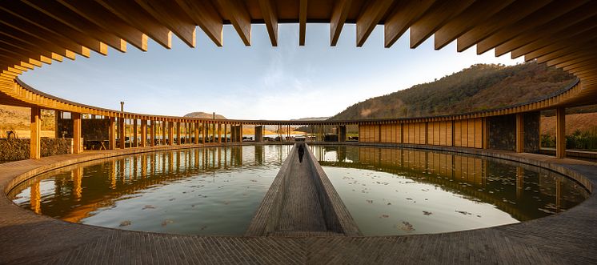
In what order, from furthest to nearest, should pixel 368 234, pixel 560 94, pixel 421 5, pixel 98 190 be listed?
1. pixel 560 94
2. pixel 98 190
3. pixel 368 234
4. pixel 421 5

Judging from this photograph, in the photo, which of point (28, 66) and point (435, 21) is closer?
point (435, 21)

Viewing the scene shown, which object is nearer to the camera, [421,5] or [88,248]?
[421,5]

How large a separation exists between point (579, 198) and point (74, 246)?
39.8 ft

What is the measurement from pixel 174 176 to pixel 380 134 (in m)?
27.5

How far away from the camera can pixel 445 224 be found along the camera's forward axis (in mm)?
4996

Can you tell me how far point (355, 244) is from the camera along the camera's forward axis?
3066 mm

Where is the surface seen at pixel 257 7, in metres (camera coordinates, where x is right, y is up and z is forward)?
(-0.54, 1.63, 2.86)

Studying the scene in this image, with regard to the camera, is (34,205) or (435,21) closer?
(435,21)

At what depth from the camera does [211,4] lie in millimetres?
2863

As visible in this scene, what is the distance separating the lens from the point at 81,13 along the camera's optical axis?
258cm

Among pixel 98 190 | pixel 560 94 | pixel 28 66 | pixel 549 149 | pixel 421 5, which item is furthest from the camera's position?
pixel 549 149

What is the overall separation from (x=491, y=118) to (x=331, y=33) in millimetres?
23553

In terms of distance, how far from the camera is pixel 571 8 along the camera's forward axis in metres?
2.70

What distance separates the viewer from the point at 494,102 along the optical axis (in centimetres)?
5072

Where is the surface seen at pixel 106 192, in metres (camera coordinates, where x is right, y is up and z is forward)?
(-6.40, -2.00, 7.32)

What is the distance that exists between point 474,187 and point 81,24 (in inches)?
446

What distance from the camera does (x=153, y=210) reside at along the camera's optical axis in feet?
19.1

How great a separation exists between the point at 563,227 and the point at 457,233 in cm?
208

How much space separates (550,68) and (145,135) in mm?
81137

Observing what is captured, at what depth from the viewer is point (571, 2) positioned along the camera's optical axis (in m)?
2.73

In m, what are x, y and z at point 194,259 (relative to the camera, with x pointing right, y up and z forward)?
(-1.32, -1.61, 2.77)

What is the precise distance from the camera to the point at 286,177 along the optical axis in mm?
7488
